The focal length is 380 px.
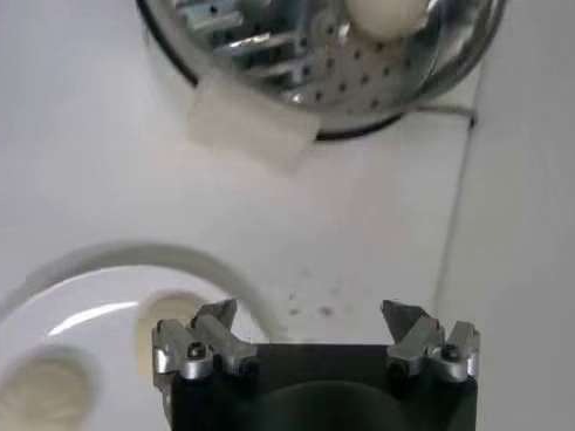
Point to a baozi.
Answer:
[146, 337]

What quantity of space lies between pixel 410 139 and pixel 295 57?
0.241 metres

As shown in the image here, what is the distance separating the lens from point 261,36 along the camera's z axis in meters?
0.318

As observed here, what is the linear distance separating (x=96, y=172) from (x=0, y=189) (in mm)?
90

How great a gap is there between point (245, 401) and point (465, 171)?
0.488 m

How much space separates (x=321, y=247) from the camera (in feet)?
1.525

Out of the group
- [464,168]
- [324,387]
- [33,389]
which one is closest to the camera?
[324,387]

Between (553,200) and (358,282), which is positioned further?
(553,200)

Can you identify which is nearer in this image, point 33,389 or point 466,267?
point 33,389

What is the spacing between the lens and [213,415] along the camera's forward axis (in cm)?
12.3

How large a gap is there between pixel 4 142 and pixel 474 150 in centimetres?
56.6

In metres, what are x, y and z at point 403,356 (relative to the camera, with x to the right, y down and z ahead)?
(0.045, 0.055, 0.148)

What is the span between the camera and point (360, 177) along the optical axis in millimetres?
484

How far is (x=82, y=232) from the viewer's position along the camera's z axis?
398 mm

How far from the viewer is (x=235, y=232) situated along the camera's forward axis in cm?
43.9

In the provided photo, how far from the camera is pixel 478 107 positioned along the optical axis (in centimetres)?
53.9

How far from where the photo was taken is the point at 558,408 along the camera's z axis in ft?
1.755

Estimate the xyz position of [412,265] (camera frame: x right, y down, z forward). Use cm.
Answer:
(16.3, 6.4, 49.4)

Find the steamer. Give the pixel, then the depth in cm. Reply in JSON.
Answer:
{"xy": [312, 69], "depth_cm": 32.9}
